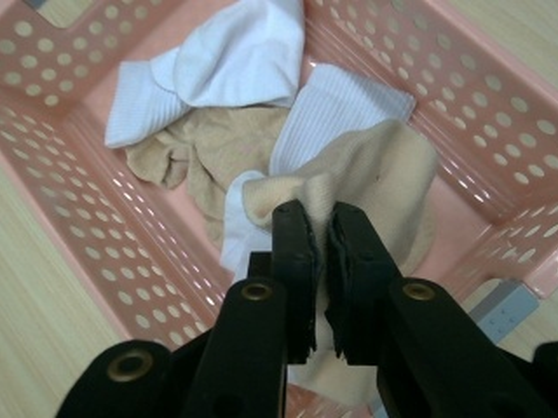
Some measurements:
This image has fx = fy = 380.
<question>I want to know how far pixel (358, 101) is from the camera. Measure in metres.</question>
<answer>About 0.24 m</answer>
<question>Does the gap between the lens and pixel (377, 82) exceed 0.5 m? Yes or no?</question>
<answer>No</answer>
<question>How far is the pink perforated basket at (522, 131) from me, looking through this camera, in metres?</question>
<answer>About 0.18 m</answer>
<question>Is pixel (37, 154) nearer the camera than the tan sock at (384, 175), or is it the reverse?</question>
<answer>The tan sock at (384, 175)</answer>
<question>What is the depth value of pixel (351, 241), in metres?</question>
<answer>About 0.08 m</answer>
<question>Where along the depth axis is pixel (407, 68), counting from the camera, in metres?</question>
<answer>About 0.22 m</answer>
